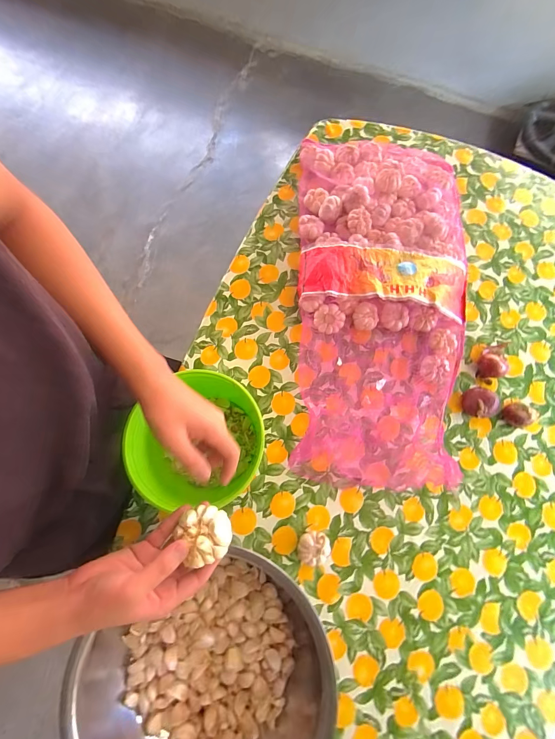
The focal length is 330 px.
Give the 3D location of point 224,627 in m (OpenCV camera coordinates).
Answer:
(-0.086, 0.422, 0.535)

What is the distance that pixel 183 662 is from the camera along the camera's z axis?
0.524 meters

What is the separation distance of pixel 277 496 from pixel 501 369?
50.6 centimetres

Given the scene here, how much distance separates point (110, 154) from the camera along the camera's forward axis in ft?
5.365

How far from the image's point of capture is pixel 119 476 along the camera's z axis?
503 millimetres

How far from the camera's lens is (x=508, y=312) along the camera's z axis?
0.731 meters

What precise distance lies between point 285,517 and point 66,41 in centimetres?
242.6

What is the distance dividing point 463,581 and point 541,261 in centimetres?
71.9

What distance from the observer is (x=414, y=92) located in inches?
68.62

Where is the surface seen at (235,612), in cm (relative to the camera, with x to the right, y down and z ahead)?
(-7.0, 40.1, 53.9)

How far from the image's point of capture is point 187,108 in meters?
1.639

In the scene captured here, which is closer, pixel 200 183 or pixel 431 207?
pixel 431 207

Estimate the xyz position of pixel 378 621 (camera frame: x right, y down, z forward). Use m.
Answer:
(0.179, 0.447, 0.579)

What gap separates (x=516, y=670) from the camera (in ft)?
1.866

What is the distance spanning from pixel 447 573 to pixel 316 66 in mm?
2292

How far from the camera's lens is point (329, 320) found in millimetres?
688

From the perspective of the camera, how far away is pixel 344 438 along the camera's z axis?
0.656 metres

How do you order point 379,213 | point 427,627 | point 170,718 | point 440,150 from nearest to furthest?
point 170,718
point 427,627
point 379,213
point 440,150

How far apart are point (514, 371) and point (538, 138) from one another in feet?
5.382

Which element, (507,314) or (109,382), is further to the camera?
(507,314)

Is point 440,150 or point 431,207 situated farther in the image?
point 440,150

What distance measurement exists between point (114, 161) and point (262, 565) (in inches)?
76.53

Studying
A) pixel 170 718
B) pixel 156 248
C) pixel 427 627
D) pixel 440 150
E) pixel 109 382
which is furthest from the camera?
pixel 156 248
